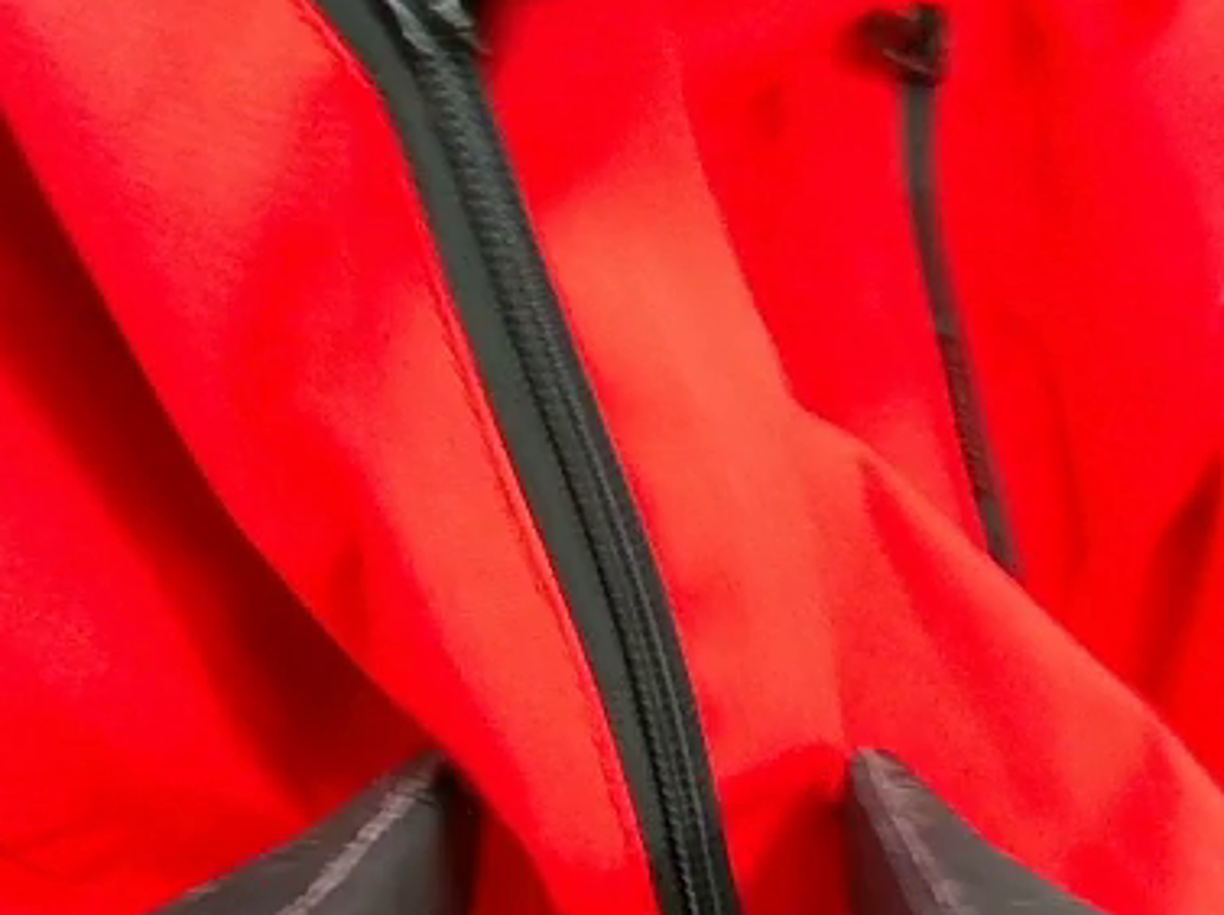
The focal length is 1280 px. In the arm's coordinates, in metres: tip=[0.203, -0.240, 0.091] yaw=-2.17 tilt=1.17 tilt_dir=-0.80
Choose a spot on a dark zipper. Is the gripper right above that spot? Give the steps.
Dark zipper: pixel (407, 17)
Going straight down, the gripper lands at: (656, 775)
Error right in the picture ~ -0.041 m
Error up in the picture ~ 0.067 m
Picture right, in the arm's axes = (cos(yaw), sin(yaw)) = (cos(-2.17), sin(-2.17)) = (-0.564, -0.826)
Picture up, in the arm's axes = (-sin(yaw), cos(yaw)) = (0.826, -0.564)
Move = error right * picture right + error up * picture up = -0.041 * (-0.564, -0.826) + 0.067 * (0.826, -0.564) = (0.078, -0.004) m
Goal = tip + move = (0.203, -0.240) + (0.078, -0.004) = (0.281, -0.244) m
Length of the move = sqrt(0.078**2 + (-0.004)**2) = 0.078 m
Lined up (within 0.02 m)? 0.078 >= 0.02, so no
